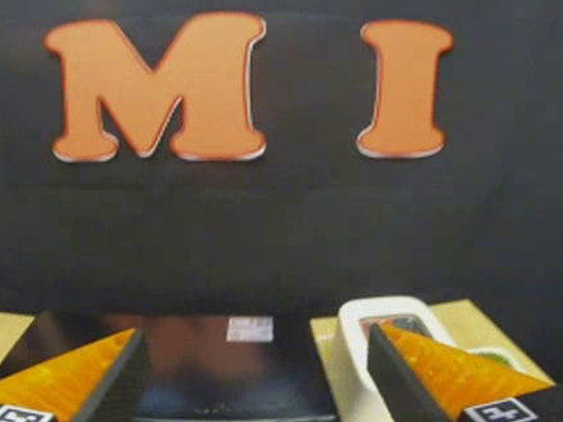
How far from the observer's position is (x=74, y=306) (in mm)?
839

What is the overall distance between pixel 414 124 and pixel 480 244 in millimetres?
339

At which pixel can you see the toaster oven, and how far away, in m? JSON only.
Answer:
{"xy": [214, 399], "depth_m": 0.423}

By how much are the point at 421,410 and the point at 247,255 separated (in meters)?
0.729

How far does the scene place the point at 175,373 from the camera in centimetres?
46.4

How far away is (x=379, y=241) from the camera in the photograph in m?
0.830

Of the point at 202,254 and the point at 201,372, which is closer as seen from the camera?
the point at 201,372

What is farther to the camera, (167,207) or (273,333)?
(167,207)

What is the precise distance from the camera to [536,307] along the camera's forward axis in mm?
935

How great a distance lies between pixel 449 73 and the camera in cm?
71.9

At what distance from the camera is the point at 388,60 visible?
702 millimetres

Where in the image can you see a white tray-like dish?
(368, 342)

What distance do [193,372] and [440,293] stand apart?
2.030 feet

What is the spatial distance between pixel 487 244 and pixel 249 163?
55.1 cm

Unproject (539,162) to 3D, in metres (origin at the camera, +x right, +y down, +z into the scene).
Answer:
(0.563, -0.113, 0.796)

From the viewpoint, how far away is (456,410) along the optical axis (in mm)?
91

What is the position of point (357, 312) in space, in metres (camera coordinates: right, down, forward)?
(0.121, 0.184, 0.643)

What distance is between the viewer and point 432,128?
2.476ft
